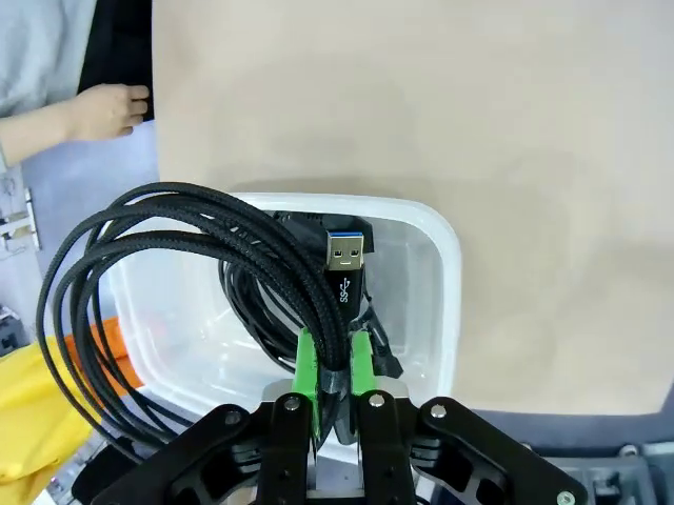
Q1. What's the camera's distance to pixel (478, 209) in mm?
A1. 307mm

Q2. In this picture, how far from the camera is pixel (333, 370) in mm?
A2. 138mm

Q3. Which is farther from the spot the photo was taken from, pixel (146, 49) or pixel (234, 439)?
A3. pixel (146, 49)

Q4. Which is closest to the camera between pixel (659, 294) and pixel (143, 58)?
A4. pixel (659, 294)

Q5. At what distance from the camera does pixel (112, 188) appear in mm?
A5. 1737mm

